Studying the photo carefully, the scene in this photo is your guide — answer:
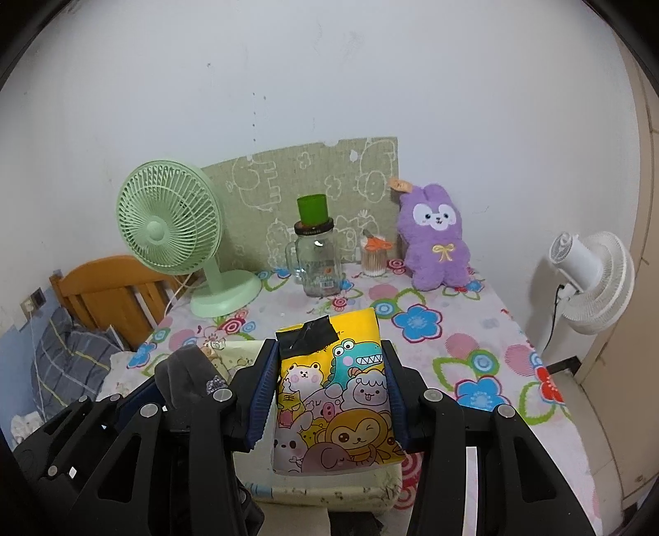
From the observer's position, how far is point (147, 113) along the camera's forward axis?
0.410 metres

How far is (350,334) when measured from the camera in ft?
0.363

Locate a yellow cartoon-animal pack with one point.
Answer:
(333,391)

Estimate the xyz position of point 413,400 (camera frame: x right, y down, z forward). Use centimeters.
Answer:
(2.8, 3.9, 7.4)

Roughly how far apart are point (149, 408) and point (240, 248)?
0.580 metres

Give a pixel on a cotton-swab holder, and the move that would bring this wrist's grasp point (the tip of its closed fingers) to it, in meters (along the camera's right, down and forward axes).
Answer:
[372, 256], offset (0.090, -0.090, 0.375)

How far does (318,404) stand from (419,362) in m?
0.266

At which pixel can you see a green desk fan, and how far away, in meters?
(173, 230), 0.342 meters

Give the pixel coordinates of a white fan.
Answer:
(593, 271)

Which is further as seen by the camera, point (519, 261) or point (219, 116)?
point (519, 261)

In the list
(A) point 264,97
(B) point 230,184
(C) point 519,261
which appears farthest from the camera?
(C) point 519,261

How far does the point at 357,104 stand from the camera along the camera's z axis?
0.423 m

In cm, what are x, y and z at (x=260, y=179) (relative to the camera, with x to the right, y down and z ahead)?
(-14.9, -22.9, 51.8)

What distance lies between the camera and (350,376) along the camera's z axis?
95 mm

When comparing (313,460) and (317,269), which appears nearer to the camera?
(313,460)

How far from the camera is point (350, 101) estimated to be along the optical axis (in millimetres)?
421

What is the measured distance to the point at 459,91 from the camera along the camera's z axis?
37.8 cm

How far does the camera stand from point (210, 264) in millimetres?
490

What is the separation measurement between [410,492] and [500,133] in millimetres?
680

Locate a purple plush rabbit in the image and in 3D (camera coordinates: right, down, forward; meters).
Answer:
(436, 239), at (0.202, -0.080, 0.435)

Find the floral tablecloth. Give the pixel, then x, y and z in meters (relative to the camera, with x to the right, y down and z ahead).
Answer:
(453,330), at (0.195, 0.073, 0.356)

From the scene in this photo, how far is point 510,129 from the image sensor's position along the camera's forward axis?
1.313 ft

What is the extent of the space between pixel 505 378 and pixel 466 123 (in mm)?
507
